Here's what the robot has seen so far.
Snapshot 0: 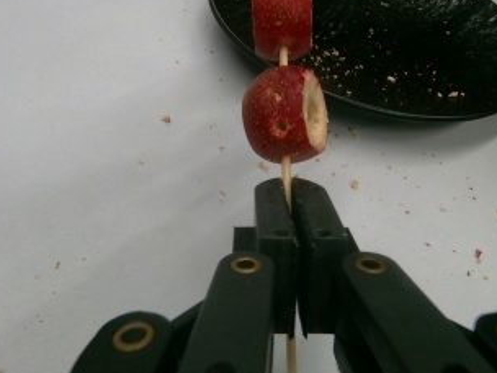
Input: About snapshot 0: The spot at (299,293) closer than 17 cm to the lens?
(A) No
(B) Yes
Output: B
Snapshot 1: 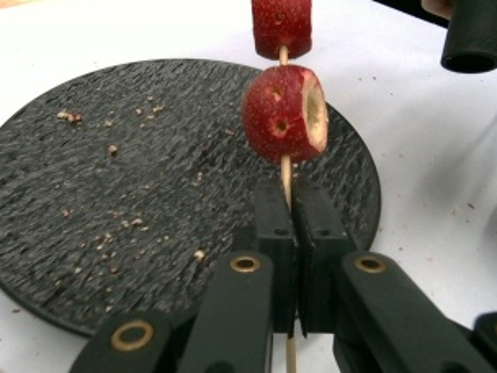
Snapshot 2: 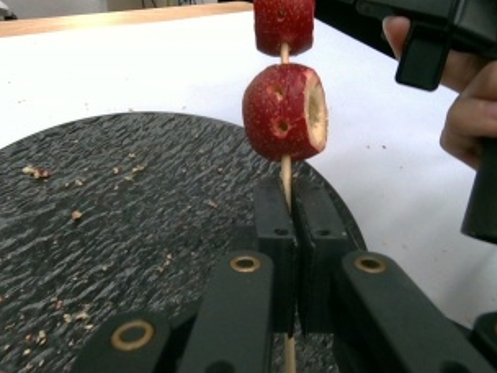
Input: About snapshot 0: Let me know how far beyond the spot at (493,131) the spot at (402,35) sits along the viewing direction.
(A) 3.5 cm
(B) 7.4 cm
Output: A
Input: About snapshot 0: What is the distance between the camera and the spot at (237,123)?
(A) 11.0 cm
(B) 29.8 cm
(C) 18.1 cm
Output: C
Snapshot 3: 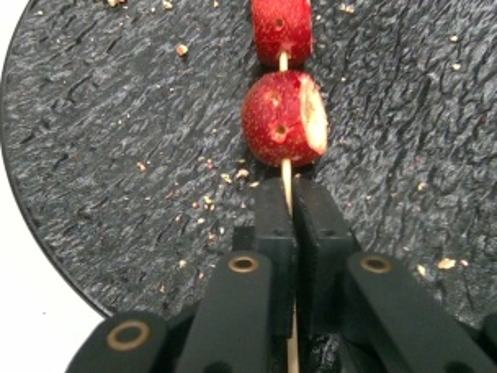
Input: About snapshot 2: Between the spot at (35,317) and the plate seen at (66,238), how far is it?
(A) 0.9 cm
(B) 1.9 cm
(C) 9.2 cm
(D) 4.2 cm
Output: D
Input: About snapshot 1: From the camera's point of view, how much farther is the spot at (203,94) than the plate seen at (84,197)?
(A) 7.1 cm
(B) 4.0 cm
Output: A
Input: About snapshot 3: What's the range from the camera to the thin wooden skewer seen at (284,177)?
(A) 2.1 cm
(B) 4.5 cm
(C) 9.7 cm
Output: C
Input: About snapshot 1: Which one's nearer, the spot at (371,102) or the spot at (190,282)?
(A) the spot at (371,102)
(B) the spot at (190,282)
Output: B
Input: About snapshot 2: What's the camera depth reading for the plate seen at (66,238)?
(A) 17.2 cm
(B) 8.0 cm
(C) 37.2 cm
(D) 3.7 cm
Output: A
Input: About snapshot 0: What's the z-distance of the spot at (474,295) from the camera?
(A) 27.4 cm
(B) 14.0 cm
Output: B
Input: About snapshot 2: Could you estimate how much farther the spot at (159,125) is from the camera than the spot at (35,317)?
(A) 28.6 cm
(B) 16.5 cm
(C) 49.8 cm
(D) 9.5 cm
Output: D
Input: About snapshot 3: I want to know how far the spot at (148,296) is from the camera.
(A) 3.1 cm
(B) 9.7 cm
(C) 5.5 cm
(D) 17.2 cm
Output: B
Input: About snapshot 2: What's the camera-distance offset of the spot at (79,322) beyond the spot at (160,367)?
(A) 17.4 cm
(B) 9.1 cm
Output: B
